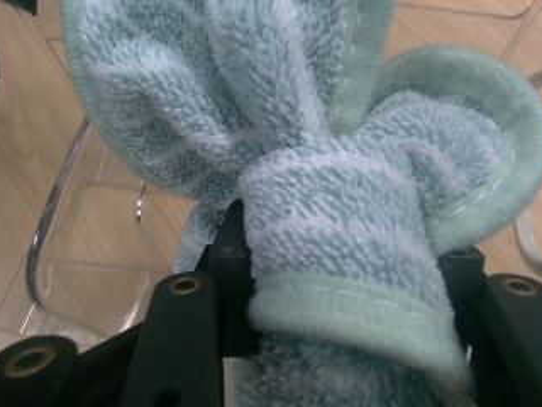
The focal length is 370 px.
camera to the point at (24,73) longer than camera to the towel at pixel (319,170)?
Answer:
Yes.
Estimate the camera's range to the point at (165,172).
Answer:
0.092 metres.
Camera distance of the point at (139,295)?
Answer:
0.225 metres.
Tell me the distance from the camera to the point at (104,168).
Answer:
0.269 metres.
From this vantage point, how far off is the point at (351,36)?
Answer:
0.070 metres.
